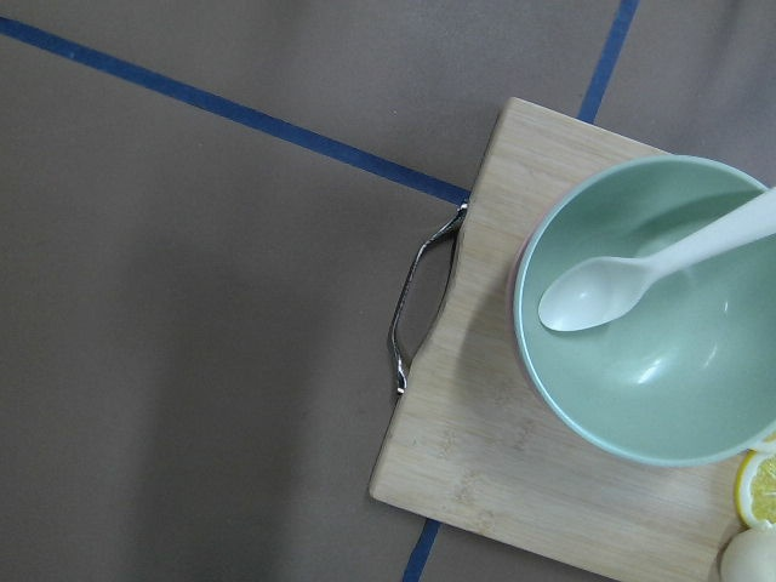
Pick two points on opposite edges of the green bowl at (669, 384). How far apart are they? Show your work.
Real span ~ 13.2 cm
Edges: (643, 159), (643, 462)
Span in pixels = 462 - 159 = 303 px
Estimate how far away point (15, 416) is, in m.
0.319
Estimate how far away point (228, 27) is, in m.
0.317
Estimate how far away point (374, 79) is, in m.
0.319
